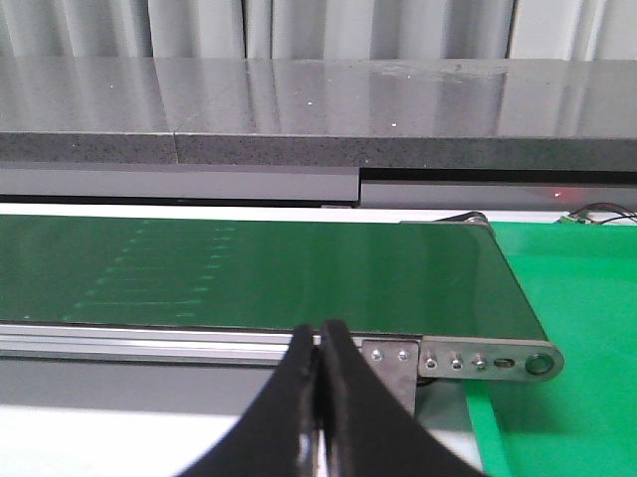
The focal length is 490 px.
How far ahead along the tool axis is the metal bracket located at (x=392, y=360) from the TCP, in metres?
0.152 m.
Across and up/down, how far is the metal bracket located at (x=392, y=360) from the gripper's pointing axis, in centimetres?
Right: 4.3 cm, down: 10.9 cm.
